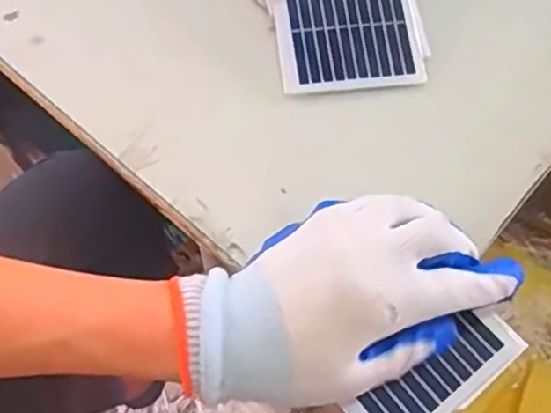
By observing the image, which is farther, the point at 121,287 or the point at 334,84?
the point at 334,84

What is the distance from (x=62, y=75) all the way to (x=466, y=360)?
80.9 cm

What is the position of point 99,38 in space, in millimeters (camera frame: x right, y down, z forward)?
(-263, -252, 935)

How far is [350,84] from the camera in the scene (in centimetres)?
40.7

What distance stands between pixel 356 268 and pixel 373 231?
2.4 centimetres

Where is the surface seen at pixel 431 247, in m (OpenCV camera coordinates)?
(0.074, 0.019, 0.295)

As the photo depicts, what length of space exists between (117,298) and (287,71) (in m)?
0.188

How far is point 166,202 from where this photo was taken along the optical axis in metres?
0.369

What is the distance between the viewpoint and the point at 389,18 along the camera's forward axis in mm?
421

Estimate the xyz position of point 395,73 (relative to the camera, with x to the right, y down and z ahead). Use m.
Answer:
(0.079, -0.088, 0.411)

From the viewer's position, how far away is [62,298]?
0.297 m

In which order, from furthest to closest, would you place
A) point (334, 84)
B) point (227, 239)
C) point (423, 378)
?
point (334, 84) → point (227, 239) → point (423, 378)

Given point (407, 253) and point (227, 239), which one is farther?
point (227, 239)

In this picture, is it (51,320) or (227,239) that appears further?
(227,239)

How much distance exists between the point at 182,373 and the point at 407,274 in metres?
0.112

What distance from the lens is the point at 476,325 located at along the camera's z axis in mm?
330

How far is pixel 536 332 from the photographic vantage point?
0.845 m

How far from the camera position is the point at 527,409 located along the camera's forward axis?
747mm

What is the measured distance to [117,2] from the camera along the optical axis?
0.913 meters

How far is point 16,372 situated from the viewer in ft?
1.000

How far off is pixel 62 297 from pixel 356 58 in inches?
9.38

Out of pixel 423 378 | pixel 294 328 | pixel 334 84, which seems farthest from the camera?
pixel 334 84

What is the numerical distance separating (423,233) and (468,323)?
0.215 feet
